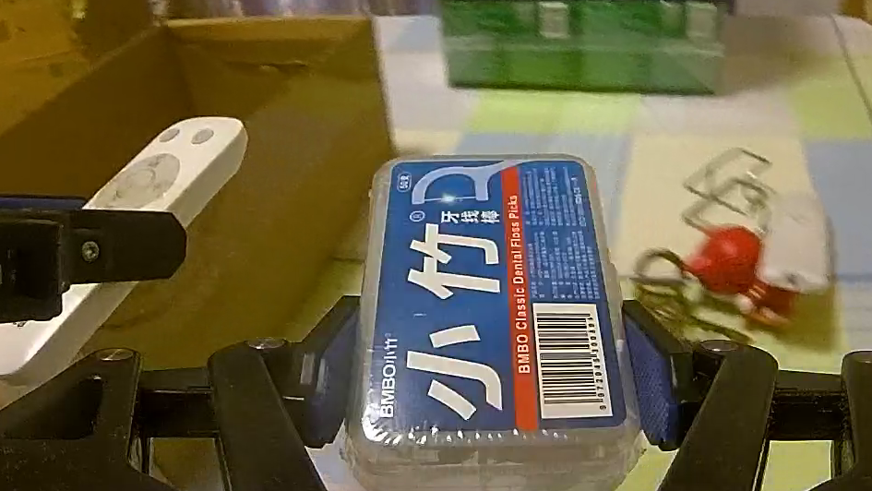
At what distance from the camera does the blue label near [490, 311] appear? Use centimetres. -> 12.4 centimetres
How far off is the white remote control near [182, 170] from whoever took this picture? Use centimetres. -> 19.9 centimetres
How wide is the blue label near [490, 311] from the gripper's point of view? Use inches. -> 1.7 inches
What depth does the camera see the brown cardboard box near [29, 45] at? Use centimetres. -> 113.3 centimetres
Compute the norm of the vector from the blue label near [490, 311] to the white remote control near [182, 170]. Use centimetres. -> 12.3 centimetres
